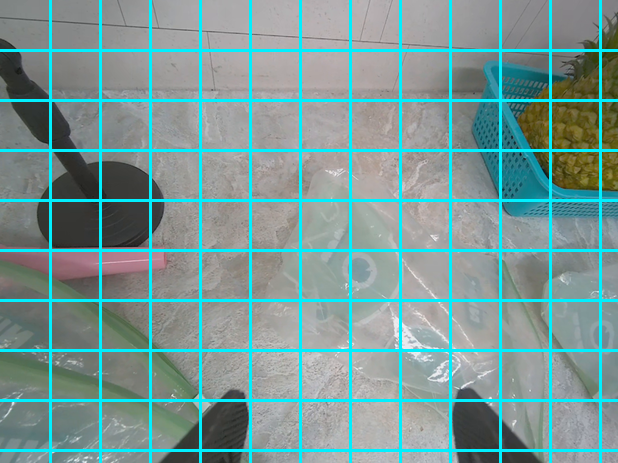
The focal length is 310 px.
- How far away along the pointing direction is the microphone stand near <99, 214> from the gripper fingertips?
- 9.1in or so.
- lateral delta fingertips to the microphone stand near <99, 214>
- Estimate: 10.4in left.
